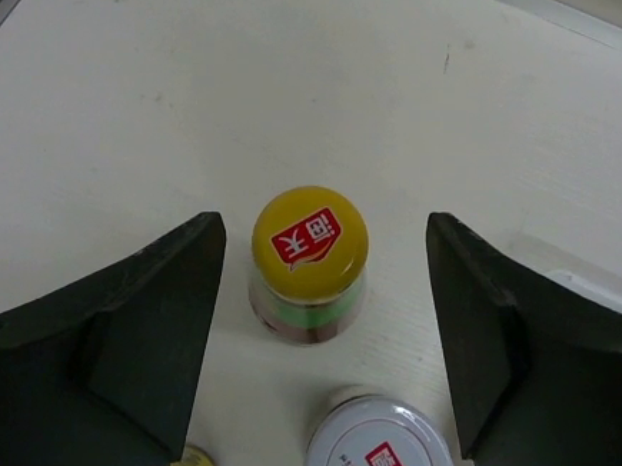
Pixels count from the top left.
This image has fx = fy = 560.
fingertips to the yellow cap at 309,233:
0.01 metres
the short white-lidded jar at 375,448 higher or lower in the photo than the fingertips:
lower
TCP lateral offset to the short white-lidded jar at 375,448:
0.02 metres right
